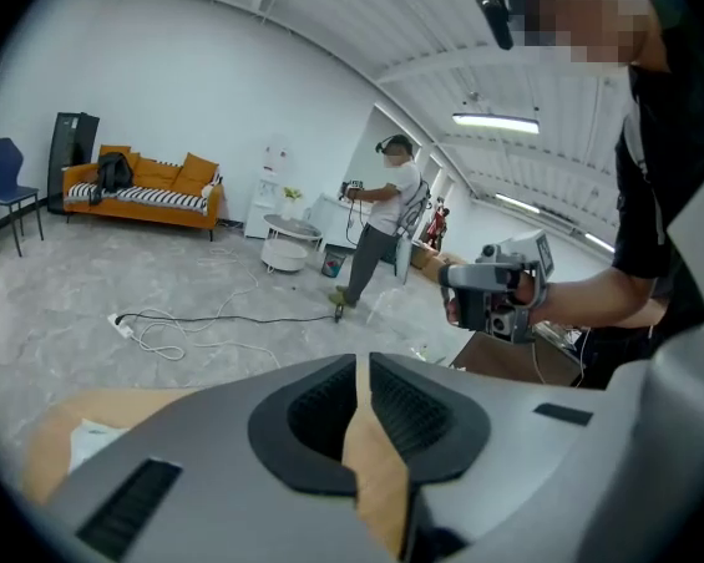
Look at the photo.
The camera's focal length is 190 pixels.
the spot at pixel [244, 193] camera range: 7 feet.
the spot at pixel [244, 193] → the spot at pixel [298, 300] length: 6 feet.
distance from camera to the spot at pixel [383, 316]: 6 feet.
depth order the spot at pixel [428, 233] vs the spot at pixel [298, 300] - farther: The spot at pixel [428, 233].
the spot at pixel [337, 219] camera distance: 9 feet.
